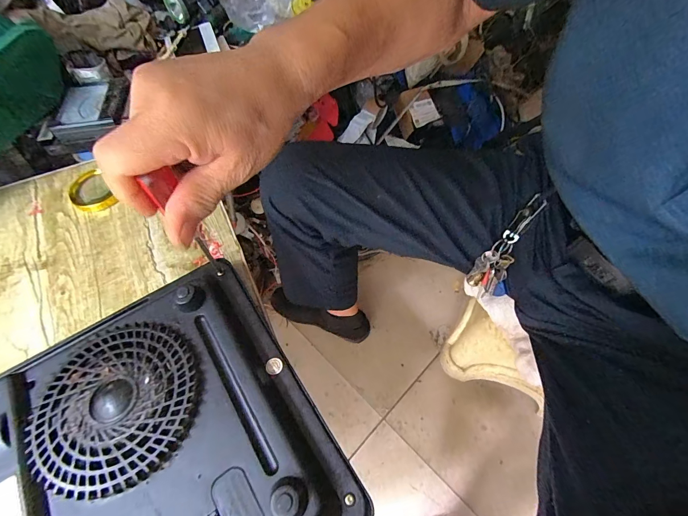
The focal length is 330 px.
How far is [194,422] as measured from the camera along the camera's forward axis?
0.255m

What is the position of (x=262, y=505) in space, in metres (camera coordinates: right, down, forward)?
(-0.056, 0.169, 0.226)

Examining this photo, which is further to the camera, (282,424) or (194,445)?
(282,424)

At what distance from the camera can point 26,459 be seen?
23.7 cm

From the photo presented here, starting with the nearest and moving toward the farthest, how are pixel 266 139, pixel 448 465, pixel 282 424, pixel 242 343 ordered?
1. pixel 266 139
2. pixel 282 424
3. pixel 242 343
4. pixel 448 465

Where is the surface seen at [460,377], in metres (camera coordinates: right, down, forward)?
(0.263, 0.269, 0.746)

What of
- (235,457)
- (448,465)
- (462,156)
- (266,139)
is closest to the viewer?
(266,139)

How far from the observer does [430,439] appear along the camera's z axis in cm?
70.8

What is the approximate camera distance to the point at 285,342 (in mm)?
821

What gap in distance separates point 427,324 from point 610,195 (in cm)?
61.4

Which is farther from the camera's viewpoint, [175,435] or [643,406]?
[643,406]

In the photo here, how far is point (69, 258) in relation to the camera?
39.5cm

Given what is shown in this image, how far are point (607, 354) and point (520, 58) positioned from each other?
4.268 ft

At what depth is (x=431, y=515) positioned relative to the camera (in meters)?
0.635

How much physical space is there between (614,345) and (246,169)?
1.392ft

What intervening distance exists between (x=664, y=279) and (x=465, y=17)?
0.286 meters

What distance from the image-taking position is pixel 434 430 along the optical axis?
2.352 ft

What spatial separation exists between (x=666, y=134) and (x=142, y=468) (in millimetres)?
419

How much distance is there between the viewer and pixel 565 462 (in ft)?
1.003

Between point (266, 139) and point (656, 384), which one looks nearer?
point (266, 139)

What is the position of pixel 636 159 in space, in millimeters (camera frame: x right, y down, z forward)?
(208, -70, 234)

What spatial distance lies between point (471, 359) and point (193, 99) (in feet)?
2.264

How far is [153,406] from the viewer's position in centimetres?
25.3
